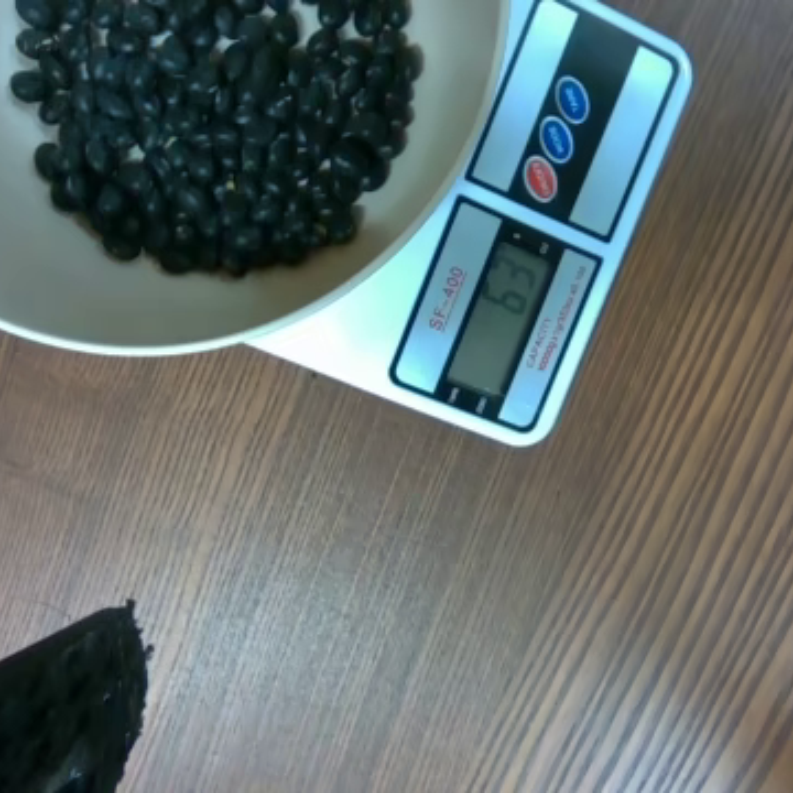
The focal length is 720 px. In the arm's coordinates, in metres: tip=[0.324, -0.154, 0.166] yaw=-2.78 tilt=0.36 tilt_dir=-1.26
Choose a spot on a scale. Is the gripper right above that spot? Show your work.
Scale: at (459, 333)
Spot straight below the gripper: (483, 444)
Gap right in the image ~ -0.009 m
Gap up in the image ~ 0.042 m
Image right, in the arm's axes = (cos(yaw), sin(yaw)) = (cos(-2.78), sin(-2.78)) = (-0.935, -0.354)
Image up, in the arm's axes = (-sin(yaw), cos(yaw)) = (0.354, -0.935)
Move = gap right * image right + gap up * image up = -0.009 * (-0.935, -0.354) + 0.042 * (0.354, -0.935) = (0.023, -0.036) m
Target = tip + move = (0.324, -0.154) + (0.023, -0.036) = (0.347, -0.190) m
Distance to move = sqrt(0.023**2 + (-0.036)**2) = 0.043 m
Lined up (within 0.02 m)? 0.043 >= 0.02, so no
